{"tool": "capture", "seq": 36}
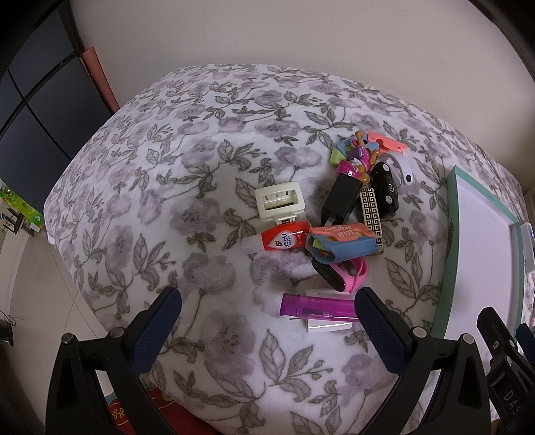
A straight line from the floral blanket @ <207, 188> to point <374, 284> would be 9 inches long.
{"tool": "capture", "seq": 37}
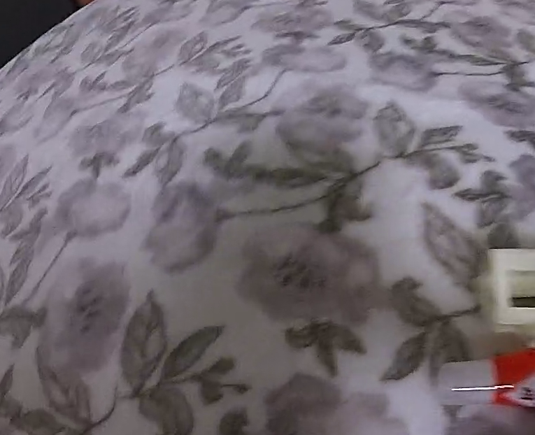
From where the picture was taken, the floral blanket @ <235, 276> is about 9 inches away.
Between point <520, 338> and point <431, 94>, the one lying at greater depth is point <431, 94>.
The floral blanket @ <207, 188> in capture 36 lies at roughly 11 inches from the camera.
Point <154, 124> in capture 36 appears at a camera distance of 15 inches.
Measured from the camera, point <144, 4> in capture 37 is 19 inches away.
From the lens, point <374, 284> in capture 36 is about 8 inches away.
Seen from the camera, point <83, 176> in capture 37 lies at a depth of 12 inches.
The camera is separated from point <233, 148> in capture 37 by 11 inches.
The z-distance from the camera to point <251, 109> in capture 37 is 12 inches.
